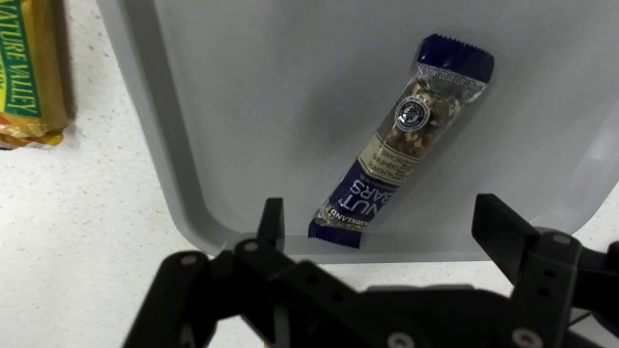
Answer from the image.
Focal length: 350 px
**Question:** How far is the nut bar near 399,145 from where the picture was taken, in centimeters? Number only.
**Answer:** 21.0

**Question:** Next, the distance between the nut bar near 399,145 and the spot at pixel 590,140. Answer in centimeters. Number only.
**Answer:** 13.5

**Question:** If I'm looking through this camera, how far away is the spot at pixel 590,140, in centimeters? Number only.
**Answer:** 23.5

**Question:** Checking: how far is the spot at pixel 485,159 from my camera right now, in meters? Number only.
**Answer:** 0.242

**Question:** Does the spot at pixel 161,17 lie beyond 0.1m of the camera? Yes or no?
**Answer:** Yes.

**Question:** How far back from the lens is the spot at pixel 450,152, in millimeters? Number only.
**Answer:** 237

